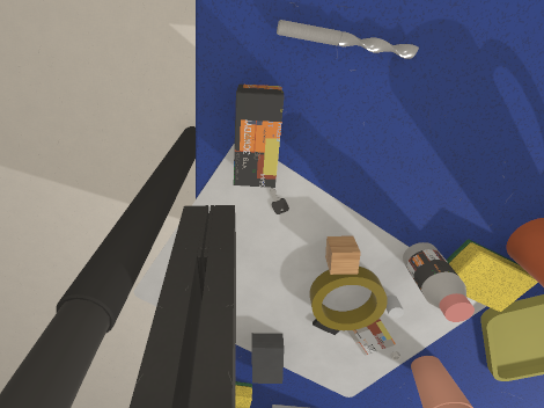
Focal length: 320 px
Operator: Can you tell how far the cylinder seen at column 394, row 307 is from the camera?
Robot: 46.8 centimeters
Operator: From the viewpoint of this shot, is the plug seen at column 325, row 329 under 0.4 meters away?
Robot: no
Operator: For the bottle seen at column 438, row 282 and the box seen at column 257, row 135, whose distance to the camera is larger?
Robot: the bottle
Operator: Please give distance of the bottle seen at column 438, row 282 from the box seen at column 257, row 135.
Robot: 26.7 centimeters
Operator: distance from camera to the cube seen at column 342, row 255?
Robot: 40.5 centimeters
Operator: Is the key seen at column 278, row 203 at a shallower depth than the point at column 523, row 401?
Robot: yes
